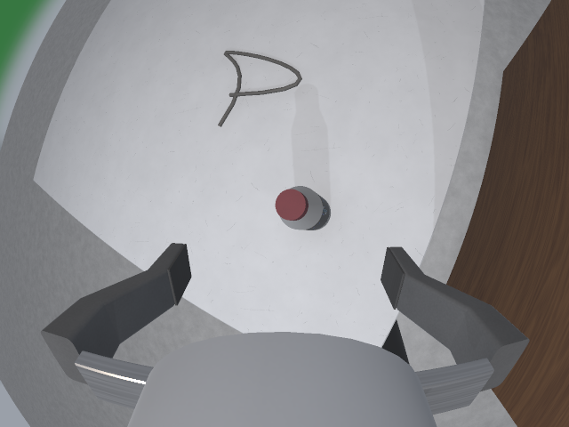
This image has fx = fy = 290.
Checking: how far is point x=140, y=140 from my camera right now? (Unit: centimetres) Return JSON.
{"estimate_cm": 49.1}
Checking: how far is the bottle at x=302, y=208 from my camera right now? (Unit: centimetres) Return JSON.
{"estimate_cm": 27.2}
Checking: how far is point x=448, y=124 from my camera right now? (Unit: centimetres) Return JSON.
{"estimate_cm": 34.4}
